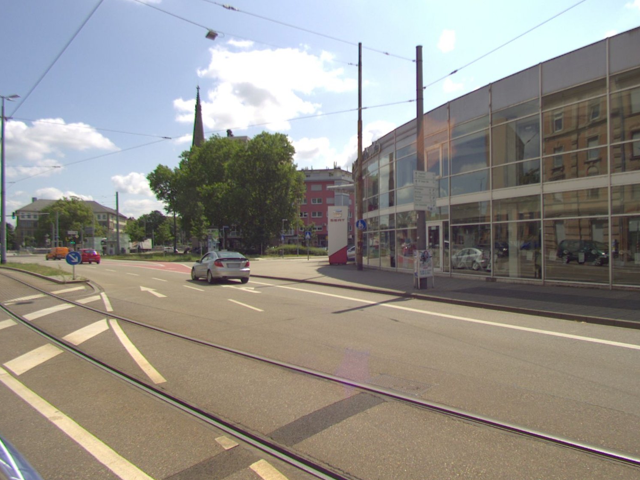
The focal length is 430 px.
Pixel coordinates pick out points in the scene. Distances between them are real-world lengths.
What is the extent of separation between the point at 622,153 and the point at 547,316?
726 centimetres

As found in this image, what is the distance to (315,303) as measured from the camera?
11.4 m

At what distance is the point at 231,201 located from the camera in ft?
202

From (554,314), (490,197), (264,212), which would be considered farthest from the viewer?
(264,212)

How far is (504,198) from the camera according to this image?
14.8 meters

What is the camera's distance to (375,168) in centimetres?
2636

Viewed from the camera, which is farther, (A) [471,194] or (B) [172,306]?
(A) [471,194]

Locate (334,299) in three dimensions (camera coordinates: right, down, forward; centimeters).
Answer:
(42, 169, 1234)

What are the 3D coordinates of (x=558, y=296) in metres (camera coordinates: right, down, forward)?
(6.35, 1.46, 10.98)

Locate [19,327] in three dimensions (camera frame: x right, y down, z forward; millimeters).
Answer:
(-5598, 1584, 8276)

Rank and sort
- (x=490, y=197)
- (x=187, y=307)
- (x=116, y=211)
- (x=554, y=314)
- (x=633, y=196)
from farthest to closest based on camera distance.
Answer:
(x=116, y=211) → (x=490, y=197) → (x=633, y=196) → (x=187, y=307) → (x=554, y=314)

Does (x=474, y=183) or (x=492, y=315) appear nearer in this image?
(x=492, y=315)

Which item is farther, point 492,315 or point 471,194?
point 471,194

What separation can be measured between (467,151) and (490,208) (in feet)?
16.5

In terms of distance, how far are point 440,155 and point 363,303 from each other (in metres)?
9.11

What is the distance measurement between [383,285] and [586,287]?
656 centimetres

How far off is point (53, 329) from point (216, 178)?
6410 cm

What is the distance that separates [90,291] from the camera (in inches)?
605

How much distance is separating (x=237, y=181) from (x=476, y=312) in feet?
200

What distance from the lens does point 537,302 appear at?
10160mm

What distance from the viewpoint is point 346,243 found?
3437 centimetres

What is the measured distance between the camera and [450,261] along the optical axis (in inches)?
677

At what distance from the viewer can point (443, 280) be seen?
53.6ft
